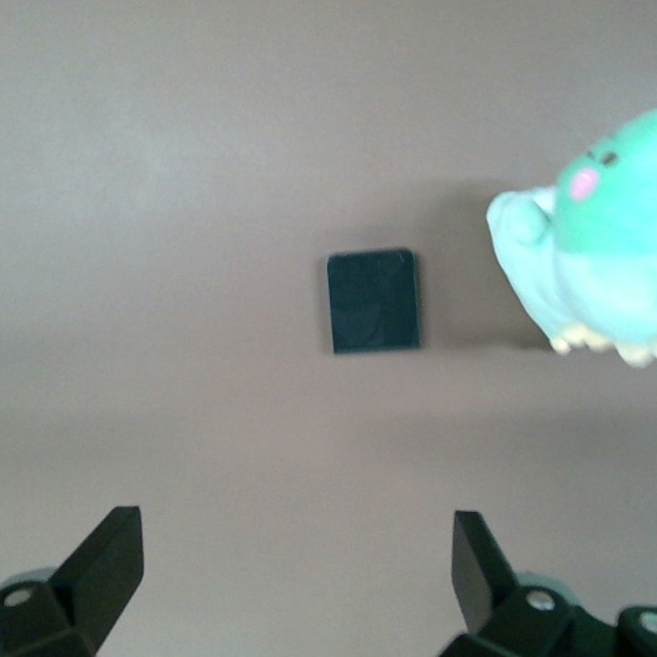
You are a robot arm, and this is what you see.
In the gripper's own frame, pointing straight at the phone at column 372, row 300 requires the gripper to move up.
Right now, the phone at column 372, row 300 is 28.1 centimeters from the gripper tips.
